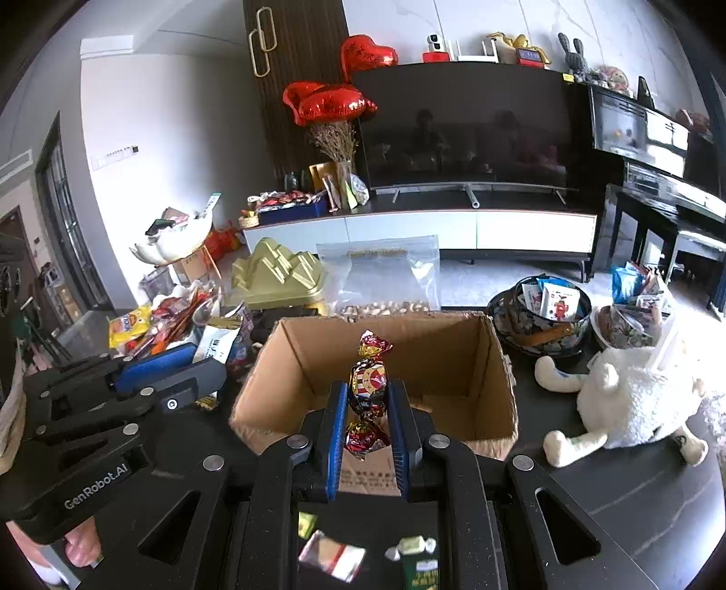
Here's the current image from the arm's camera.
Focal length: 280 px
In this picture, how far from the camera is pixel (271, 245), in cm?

47.0 cm

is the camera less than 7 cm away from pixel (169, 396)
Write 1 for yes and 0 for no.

0

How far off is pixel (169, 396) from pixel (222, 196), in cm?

307.2 cm

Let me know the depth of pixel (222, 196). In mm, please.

2497 mm

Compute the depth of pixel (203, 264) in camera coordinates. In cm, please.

215.3 cm

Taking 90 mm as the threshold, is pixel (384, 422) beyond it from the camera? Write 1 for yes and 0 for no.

1

